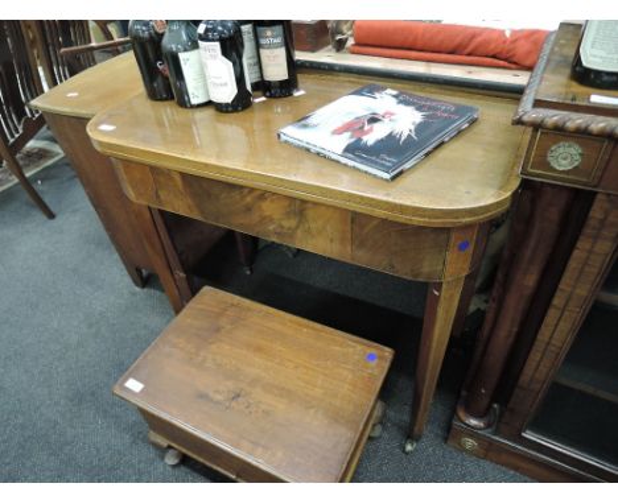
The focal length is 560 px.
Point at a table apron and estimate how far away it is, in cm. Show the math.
Position in the image: (297, 223)
Edge pixels: (118, 173), (474, 265)
Apparent span = √((474 − 118)² + (265 − 173)²) = 368 px
Real span ≈ 66.7 cm
Distance = focal length × real span ÷ apparent span = 560 × 66.7 ÷ 368 = 101.5 cm
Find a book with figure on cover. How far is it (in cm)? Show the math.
Position in the image: (378, 129)
Edge pixels: (280, 137), (476, 116)
Apparent span = √((476 − 280)² + (137 − 116)²) = 197 px
Real span ≈ 35.8 cm
Distance = focal length × real span ÷ apparent span = 560 × 35.8 ÷ 197 = 101.8 cm
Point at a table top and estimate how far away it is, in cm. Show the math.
Position in the image: (314, 178)
Edge pixels: (89, 127), (516, 170)
Apparent span = √((516 − 89)² + (170 − 127)²) = 429 px
Real span ≈ 76.9 cm
Distance = focal length × real span ÷ apparent span = 560 × 76.9 ÷ 429 = 100.4 cm
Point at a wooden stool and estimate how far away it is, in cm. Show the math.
Position in the image: (259, 391)
Edge pixels: (130, 370), (373, 412)
Apparent span = √((373 − 130)² + (412 − 370)²) = 247 px
Real span ≈ 51.2 cm
Distance = focal length × real span ÷ apparent span = 560 × 51.2 ÷ 247 = 116.1 cm
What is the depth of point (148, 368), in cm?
122.1
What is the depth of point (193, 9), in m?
1.11
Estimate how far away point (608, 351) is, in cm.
107.2
